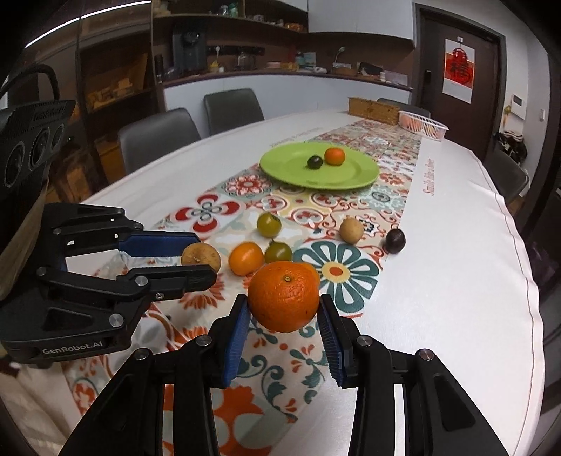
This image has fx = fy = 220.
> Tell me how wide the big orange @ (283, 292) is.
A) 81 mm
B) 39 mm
B) 39 mm
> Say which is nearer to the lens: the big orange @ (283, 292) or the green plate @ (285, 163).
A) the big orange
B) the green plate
A) the big orange
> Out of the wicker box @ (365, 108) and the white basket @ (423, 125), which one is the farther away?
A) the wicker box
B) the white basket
A) the wicker box
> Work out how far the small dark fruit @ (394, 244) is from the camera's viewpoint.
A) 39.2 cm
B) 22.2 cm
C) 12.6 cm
B) 22.2 cm
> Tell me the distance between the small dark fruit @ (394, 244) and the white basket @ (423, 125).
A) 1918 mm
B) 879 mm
B) 879 mm
